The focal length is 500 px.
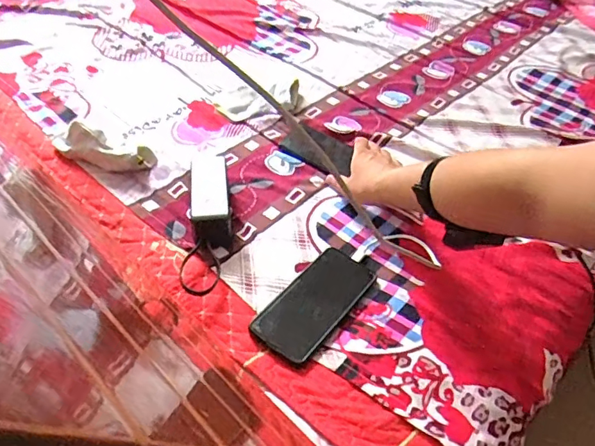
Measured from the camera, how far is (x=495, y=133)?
2.790 feet

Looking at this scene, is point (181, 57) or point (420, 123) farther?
point (181, 57)

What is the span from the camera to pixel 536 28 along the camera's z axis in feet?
3.733

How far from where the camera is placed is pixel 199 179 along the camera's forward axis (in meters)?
0.666

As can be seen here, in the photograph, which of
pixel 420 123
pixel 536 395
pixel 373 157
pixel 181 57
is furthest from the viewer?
pixel 181 57

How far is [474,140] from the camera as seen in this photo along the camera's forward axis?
836mm

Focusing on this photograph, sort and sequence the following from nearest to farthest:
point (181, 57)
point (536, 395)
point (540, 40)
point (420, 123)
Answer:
point (536, 395) < point (420, 123) < point (181, 57) < point (540, 40)

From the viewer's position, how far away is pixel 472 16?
116.3 centimetres

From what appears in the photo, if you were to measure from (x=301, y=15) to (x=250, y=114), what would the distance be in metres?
0.400

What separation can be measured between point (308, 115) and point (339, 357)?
0.461m

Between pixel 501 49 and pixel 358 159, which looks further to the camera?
pixel 501 49

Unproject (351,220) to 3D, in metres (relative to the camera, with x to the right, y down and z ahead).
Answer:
(0.076, -0.003, 0.689)

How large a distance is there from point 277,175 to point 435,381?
373 millimetres

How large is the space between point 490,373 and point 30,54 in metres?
0.939

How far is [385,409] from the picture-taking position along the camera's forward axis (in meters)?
0.498

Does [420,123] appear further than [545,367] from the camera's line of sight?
Yes

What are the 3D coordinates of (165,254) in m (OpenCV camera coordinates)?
(-0.165, 0.040, 0.622)

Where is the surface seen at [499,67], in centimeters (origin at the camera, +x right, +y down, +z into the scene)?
(40.6, -31.2, 98.4)

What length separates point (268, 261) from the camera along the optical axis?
2.036 feet

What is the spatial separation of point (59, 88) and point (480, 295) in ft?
2.490

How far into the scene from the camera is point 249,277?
1.979ft

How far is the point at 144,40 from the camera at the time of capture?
1008 mm

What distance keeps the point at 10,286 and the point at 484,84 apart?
2.862 feet
